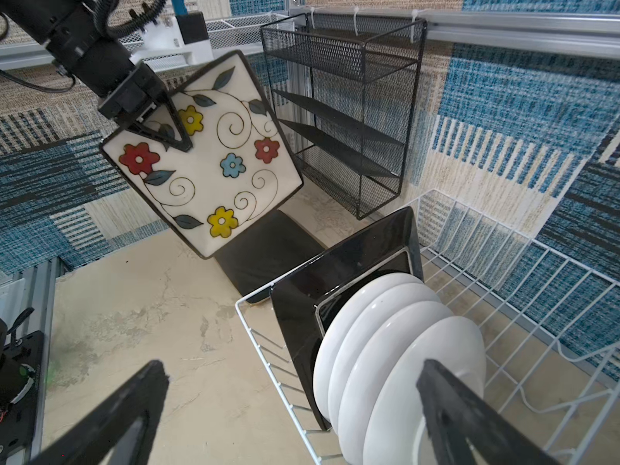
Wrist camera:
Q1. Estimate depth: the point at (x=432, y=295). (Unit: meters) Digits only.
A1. 0.322

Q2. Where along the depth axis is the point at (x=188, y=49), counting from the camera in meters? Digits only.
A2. 0.286

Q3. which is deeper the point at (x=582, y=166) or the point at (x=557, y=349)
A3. point at (x=557, y=349)

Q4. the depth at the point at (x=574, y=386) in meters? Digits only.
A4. 0.398

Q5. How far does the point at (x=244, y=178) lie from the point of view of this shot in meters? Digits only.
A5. 0.407

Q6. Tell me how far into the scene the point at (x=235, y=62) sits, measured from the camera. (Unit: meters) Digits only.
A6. 0.331

